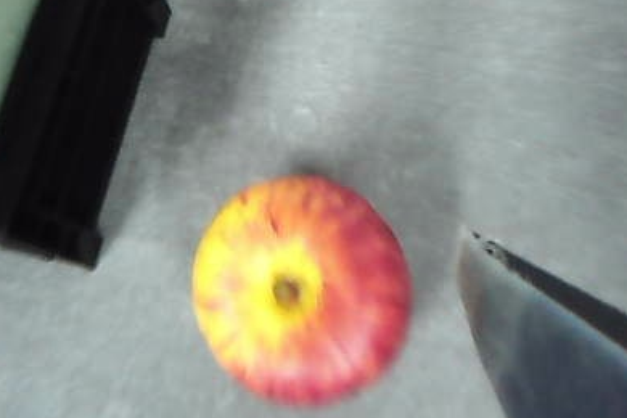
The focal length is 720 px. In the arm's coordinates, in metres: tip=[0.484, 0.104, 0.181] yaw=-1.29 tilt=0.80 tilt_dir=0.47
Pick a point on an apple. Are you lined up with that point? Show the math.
Apple: pixel (299, 282)
Where the gripper would land if lowered straight down: (279, 316)
Error right in the image ≈ 0.007 m
Error up in the image ≈ 0.009 m
Image right, in the arm's axes = (cos(yaw), sin(yaw)) = (cos(-1.29), sin(-1.29)) = (0.277, -0.961)
Image up, in the arm's axes = (-sin(yaw), cos(yaw)) = (0.961, 0.277)
Move = error right × image right + error up × image up = 0.007 × (0.277, -0.961) + 0.009 × (0.961, 0.277) = (0.011, -0.004) m
Goal = tip + move = (0.484, 0.104) + (0.011, -0.004) = (0.495, 0.100) m
Distance to move = √(0.011² + (-0.004)²) = 0.012 m
Lined up (within 0.02 m)? 0.012 < 0.02, so yes
